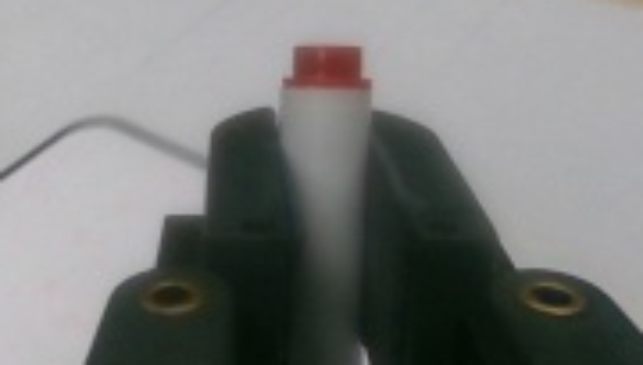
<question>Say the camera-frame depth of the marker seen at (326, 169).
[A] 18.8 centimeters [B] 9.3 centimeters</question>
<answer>[B] 9.3 centimeters</answer>
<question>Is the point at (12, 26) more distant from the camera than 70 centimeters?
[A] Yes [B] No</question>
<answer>[B] No</answer>
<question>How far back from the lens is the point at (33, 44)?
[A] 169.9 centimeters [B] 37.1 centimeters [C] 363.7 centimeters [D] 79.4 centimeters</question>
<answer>[B] 37.1 centimeters</answer>
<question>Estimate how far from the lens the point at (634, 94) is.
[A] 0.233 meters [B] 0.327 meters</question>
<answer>[B] 0.327 meters</answer>
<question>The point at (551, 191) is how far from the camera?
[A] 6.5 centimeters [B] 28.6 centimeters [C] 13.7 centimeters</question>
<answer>[B] 28.6 centimeters</answer>
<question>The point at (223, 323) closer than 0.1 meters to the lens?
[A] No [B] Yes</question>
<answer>[B] Yes</answer>
